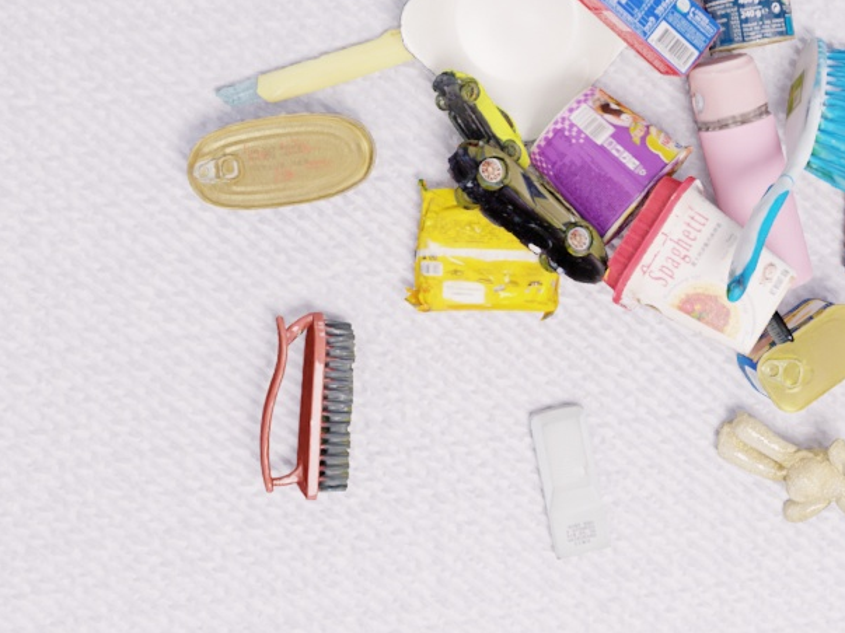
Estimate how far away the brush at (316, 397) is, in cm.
103.7
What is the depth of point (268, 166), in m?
1.018
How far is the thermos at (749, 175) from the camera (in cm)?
108.8
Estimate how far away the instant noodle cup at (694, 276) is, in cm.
101.4
